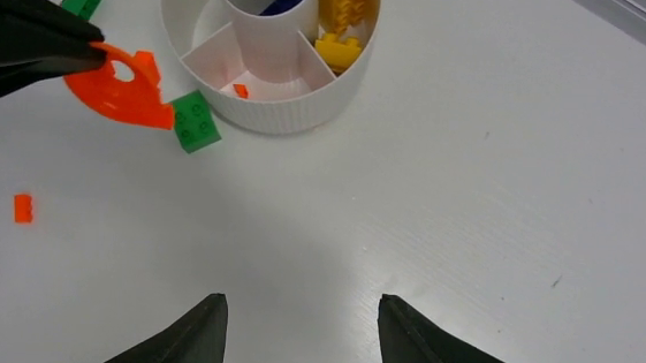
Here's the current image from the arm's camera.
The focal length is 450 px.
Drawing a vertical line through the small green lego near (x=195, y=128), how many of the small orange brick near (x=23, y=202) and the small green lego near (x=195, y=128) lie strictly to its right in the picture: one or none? none
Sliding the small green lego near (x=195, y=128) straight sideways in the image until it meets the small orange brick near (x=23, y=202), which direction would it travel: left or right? left
